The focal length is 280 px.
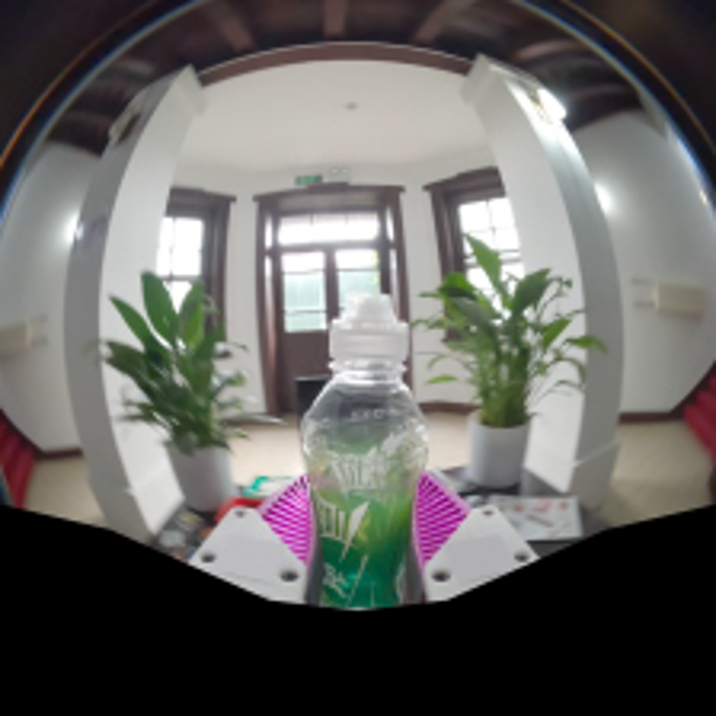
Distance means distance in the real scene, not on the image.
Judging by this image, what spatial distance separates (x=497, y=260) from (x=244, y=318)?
3.189 m

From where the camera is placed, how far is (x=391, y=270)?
3404 mm

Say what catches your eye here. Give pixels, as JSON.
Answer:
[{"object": "water bottle", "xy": [362, 474]}]

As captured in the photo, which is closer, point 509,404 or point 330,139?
point 509,404

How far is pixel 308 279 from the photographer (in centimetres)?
355.2

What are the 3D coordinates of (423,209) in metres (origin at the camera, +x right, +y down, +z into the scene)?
(0.820, -1.893, 3.178)

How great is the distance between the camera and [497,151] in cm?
117.0

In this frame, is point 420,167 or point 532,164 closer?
point 532,164

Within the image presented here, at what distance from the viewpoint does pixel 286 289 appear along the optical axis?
139.61 inches

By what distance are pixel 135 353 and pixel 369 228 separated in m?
3.617

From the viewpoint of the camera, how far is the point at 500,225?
2735 mm

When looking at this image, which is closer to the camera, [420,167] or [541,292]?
[541,292]

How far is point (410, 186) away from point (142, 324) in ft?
11.852

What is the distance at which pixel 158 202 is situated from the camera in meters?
1.060

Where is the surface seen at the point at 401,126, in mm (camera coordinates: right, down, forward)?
(428, -2383, 2110)

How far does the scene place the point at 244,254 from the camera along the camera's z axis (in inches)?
123.31

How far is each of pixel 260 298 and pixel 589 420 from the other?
11.065 ft

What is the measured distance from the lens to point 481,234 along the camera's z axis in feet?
9.678
